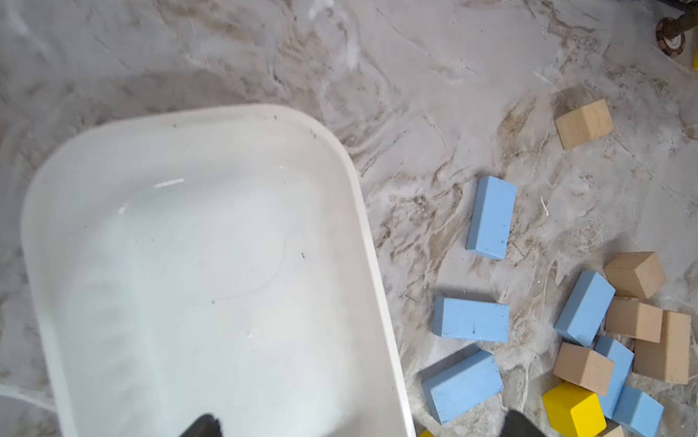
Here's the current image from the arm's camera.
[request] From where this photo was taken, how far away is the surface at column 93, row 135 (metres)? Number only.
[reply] 0.173
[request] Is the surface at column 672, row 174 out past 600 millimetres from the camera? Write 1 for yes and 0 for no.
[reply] 0
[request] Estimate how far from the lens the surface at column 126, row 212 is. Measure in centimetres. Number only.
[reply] 22.9
